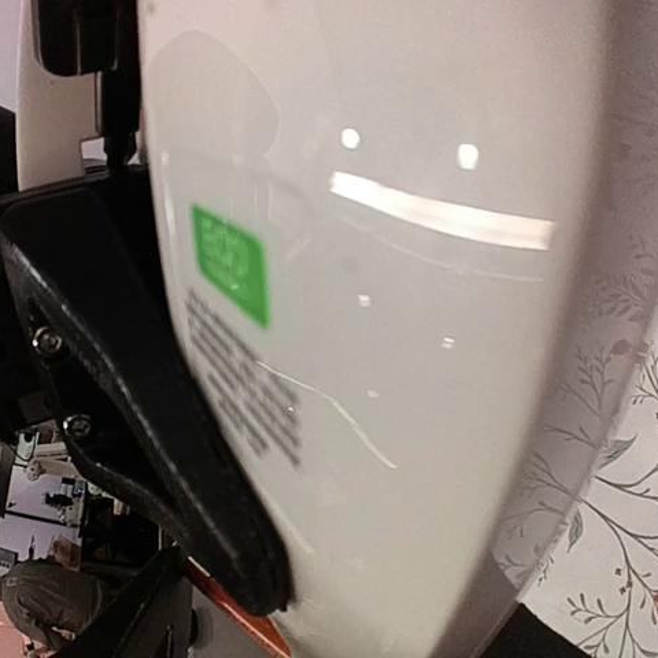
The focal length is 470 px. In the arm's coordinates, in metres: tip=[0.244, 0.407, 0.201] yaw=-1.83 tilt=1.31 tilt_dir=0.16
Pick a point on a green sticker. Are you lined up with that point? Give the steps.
Green sticker: pixel (229, 263)
Where the gripper would land if lowered vertically: (628, 553)
Gap right in the picture ≈ 0.063 m (measured in the arm's xy plane; from this camera angle, the point appears left of the landing spot)
Gap up in the picture ≈ 0.014 m
Picture right, in the arm's axes = (cos(yaw), sin(yaw)) = (cos(-1.83), sin(-1.83)) = (-0.256, -0.967)
Picture up, in the arm's axes = (-sin(yaw), cos(yaw)) = (0.967, -0.256)
Move = gap right × picture right + gap up × picture up = 0.063 × (-0.256, -0.967) + 0.014 × (0.967, -0.256) = (-0.003, -0.065) m
New position = tip + move = (0.244, 0.407) + (-0.003, -0.065) = (0.241, 0.342) m
Length of the move = √((-0.003)² + (-0.065)²) = 0.065 m
Lined up (within 0.02 m)? 0.065 ≥ 0.02, so no
